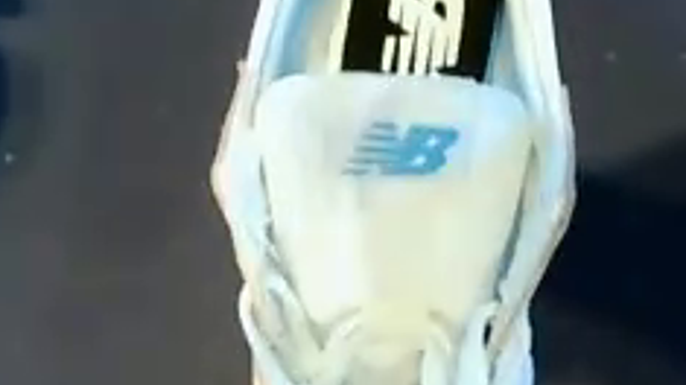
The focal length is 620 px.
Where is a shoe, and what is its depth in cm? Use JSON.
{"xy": [395, 150], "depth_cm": 15.3}
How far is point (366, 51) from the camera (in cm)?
19.5
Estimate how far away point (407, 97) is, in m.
0.153
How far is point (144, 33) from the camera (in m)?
0.272
